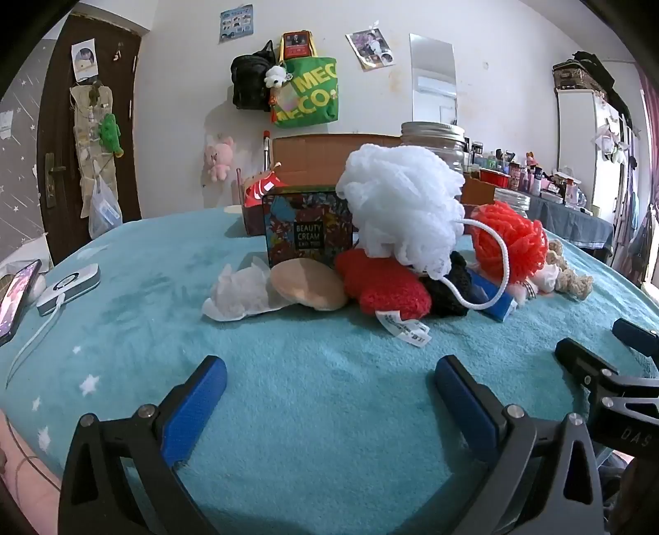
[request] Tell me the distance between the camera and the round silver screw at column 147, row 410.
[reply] Approximately 6.1 cm.
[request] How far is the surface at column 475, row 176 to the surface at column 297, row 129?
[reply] Approximately 96.9 cm.
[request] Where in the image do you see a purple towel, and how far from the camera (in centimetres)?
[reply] No purple towel in this image.
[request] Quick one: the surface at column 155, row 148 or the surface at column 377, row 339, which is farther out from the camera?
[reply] The surface at column 155, row 148.
